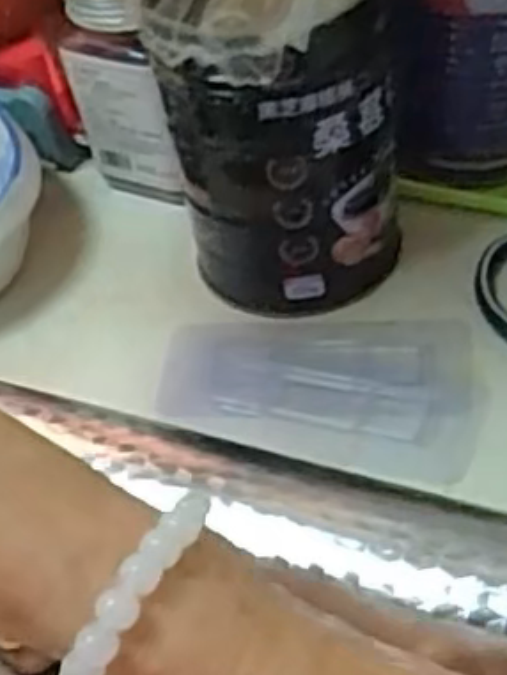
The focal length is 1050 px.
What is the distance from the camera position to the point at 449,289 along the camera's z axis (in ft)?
1.615

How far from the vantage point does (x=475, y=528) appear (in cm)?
33.7

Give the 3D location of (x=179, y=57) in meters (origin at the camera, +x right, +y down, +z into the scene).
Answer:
(-0.027, -0.106, 0.424)

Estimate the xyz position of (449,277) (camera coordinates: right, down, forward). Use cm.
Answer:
(9.4, -2.8, 49.9)

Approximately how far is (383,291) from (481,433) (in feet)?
0.339

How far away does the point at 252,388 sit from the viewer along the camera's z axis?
1.524ft

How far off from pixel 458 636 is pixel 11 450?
0.148 m

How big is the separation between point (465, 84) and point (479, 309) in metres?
0.113

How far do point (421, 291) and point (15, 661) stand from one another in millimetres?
248

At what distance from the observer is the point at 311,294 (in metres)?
0.489

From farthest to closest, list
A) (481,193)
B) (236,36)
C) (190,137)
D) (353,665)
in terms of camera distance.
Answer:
1. (481,193)
2. (190,137)
3. (236,36)
4. (353,665)

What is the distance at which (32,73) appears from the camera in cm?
59.2

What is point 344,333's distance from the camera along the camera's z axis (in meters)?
0.482

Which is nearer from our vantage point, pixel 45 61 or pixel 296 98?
pixel 296 98

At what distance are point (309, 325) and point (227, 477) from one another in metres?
0.144

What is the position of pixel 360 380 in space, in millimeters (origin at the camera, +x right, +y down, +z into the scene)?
(47, 19, 458)

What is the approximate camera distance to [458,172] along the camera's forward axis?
0.544 metres

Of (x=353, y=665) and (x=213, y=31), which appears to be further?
(x=213, y=31)

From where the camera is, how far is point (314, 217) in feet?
1.519

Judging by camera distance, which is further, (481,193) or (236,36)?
(481,193)

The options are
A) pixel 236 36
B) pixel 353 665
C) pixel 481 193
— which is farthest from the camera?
pixel 481 193

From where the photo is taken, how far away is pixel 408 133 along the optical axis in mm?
531

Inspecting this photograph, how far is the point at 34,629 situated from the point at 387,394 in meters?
0.226
